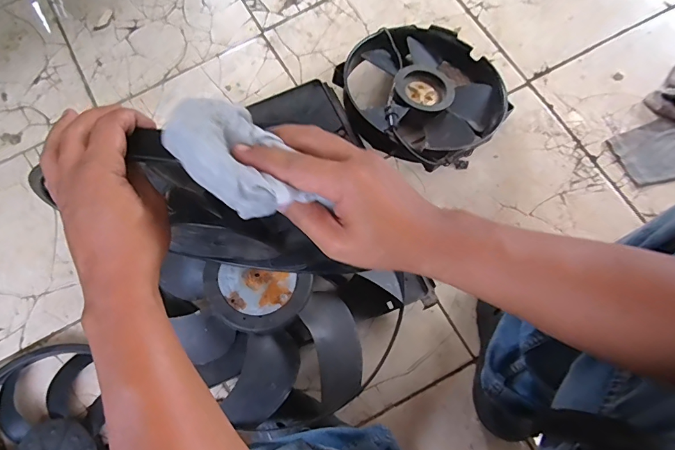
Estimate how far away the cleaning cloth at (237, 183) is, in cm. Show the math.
Endpoints: (202, 97), (331, 208)
True span ≈ 11.3 cm
Span in pixels = √((331 − 202)² + (208 − 97)²) = 170 px
Focal length ≈ 400 px
Distance = focal length × true span / span in pixels = 400 × 11.3 / 170 = 26.6 cm
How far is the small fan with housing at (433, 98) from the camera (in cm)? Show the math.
Endpoints: (359, 42), (481, 145)
True span ≈ 30.7 cm
Span in pixels = √((481 − 359)² + (145 − 42)²) = 160 px
Distance = focal length × true span / span in pixels = 400 × 30.7 / 160 = 76.8 cm
